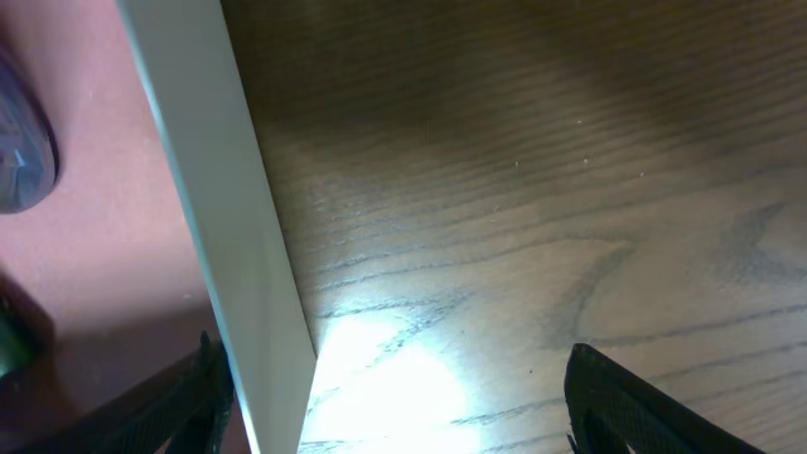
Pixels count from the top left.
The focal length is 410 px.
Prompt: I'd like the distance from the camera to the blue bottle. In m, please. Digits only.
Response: 0.156

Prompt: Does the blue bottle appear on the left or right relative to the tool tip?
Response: left

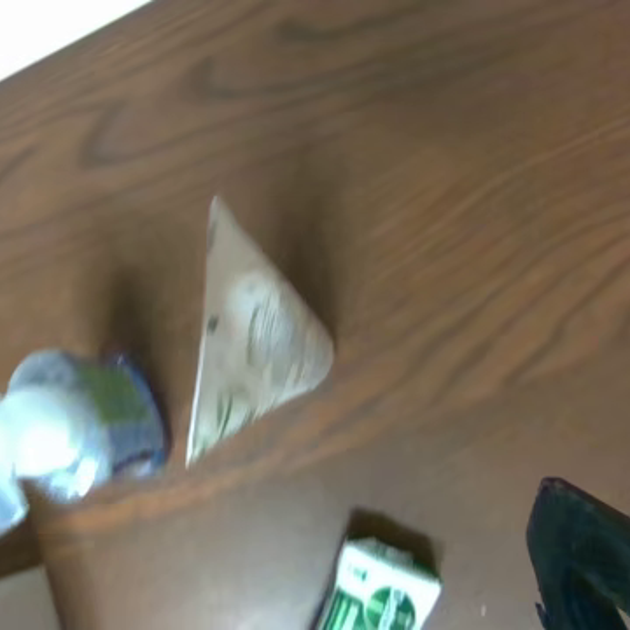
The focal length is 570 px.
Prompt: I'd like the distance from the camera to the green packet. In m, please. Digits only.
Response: 0.312

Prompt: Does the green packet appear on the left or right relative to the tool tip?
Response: right

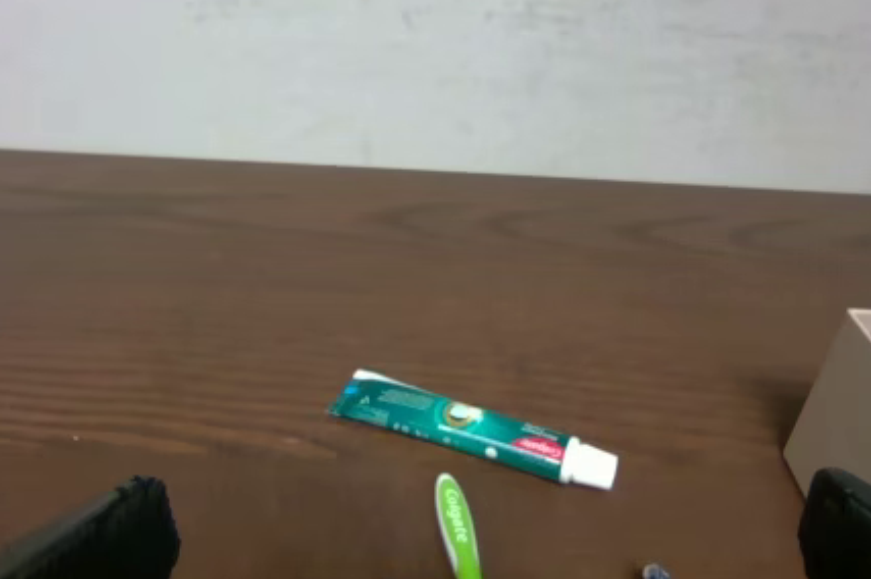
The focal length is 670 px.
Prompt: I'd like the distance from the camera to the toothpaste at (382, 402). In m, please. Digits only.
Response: 0.334

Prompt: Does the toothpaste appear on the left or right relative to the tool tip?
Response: left

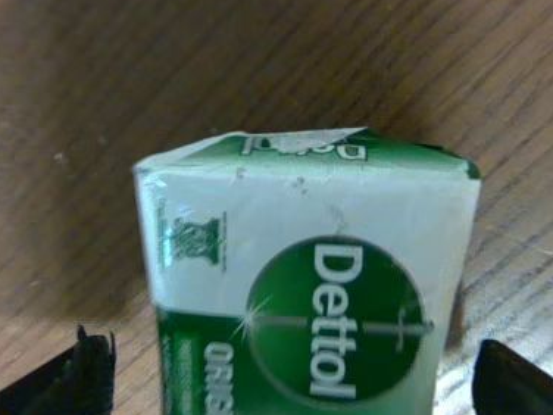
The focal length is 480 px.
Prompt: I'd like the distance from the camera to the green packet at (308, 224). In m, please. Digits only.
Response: 0.072

